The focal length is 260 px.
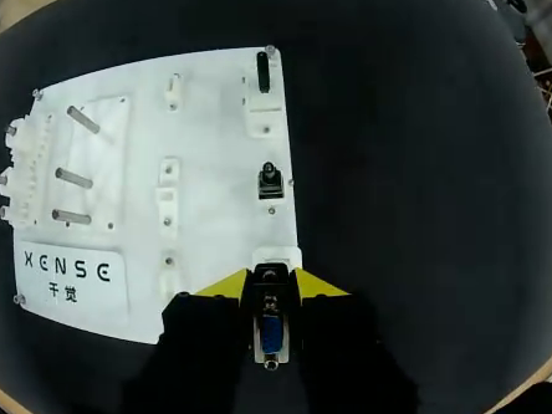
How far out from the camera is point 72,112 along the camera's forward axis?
0.488 ft

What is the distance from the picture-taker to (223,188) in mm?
194

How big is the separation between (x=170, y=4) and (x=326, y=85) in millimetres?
213

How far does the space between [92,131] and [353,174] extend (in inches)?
9.03

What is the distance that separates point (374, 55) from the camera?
22.2 cm

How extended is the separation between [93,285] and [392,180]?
0.878 ft

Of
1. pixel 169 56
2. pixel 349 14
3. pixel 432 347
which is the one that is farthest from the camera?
pixel 349 14

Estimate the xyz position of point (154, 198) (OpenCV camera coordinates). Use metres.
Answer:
(-0.095, -0.005, 0.191)

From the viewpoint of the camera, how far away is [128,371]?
17.2 centimetres

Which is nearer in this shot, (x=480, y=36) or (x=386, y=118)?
(x=386, y=118)

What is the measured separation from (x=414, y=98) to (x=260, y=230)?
192mm

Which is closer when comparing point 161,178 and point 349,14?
point 161,178

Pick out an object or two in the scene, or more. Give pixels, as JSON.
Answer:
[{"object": "socket", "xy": [276, 256]}, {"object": "multi-pin plug", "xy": [270, 332]}]

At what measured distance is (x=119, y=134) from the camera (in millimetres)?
192

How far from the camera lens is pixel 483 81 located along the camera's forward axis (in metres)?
0.228

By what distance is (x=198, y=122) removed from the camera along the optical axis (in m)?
0.200

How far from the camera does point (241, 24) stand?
0.722 ft

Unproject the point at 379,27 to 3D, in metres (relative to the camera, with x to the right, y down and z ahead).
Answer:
(0.117, -0.198, 0.228)
